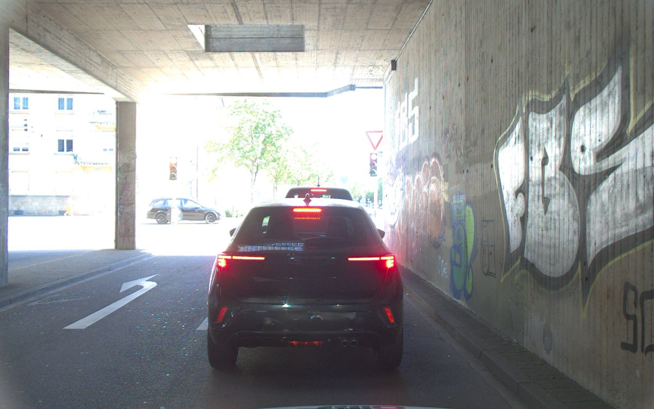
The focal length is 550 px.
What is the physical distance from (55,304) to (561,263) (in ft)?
22.8

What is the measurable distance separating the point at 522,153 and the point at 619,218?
1888mm

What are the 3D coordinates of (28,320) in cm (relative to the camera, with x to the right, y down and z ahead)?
(-380, 142, 687)

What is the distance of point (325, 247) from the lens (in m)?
4.67

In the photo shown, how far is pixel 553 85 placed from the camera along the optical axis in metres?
5.07

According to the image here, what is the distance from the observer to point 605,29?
4169 millimetres

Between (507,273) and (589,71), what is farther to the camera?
(507,273)

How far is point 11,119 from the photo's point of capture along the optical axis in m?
9.04

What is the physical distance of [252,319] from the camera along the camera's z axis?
468 cm

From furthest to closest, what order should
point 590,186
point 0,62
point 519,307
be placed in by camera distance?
point 0,62, point 519,307, point 590,186

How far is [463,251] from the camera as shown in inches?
313

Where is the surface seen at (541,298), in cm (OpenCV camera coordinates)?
(200, 89, 528)

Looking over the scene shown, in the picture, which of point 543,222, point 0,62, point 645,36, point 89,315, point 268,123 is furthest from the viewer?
point 268,123

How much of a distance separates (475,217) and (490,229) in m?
0.56

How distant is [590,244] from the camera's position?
14.4 feet

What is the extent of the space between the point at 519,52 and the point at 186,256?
11481mm

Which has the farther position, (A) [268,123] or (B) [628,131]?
(A) [268,123]

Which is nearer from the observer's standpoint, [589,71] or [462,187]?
[589,71]

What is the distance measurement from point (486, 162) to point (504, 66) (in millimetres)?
1204

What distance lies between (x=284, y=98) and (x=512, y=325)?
1316 cm

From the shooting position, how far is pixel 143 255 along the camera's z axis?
567 inches

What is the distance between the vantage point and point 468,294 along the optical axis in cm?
756

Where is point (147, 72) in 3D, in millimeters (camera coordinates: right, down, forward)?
(-4928, -3261, 14649)
